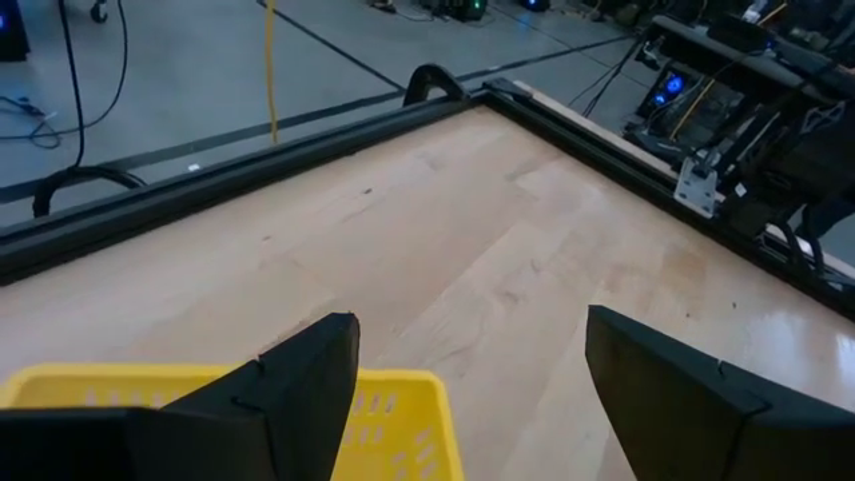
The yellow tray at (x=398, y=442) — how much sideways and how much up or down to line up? 1.0 inches to the left; 3.9 inches down
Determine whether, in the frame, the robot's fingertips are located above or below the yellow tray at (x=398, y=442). above
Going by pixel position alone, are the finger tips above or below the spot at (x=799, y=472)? above
